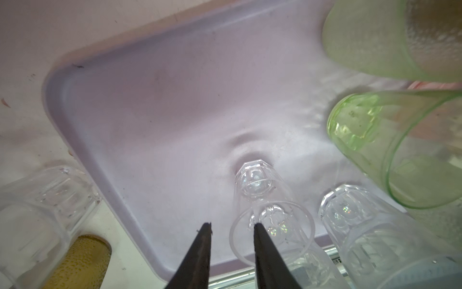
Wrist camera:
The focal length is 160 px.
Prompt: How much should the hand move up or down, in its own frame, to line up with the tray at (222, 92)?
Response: Up by 2.3 inches.

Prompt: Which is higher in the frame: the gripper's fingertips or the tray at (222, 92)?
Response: The tray at (222, 92).

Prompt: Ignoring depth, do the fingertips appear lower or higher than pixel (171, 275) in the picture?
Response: Higher.

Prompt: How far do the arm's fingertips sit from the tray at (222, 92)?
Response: 4.3 inches.

